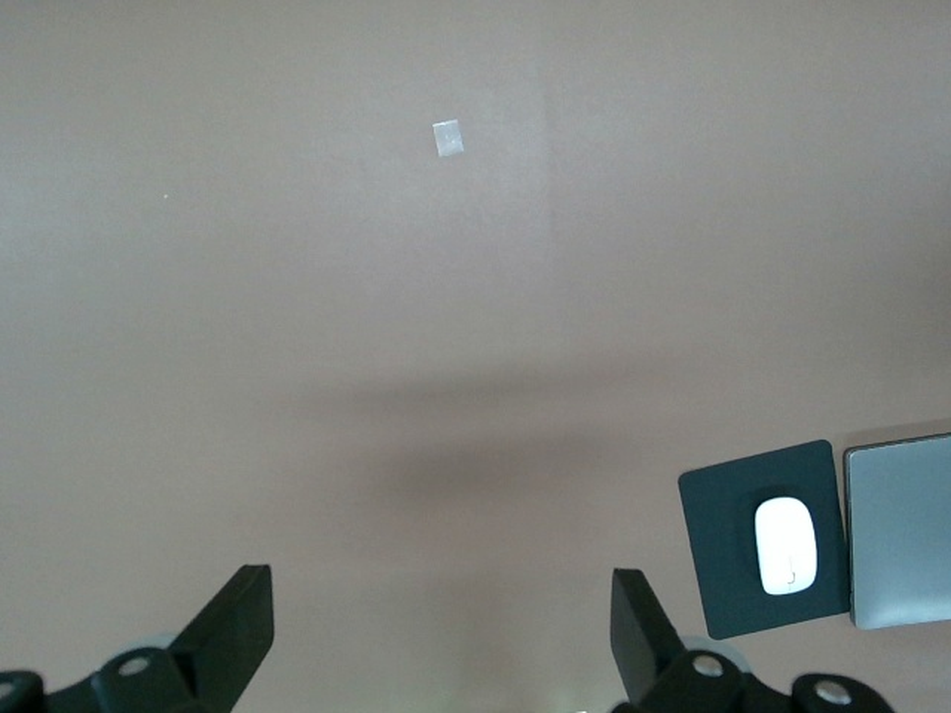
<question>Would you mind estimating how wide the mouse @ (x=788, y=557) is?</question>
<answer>0.061 m.</answer>
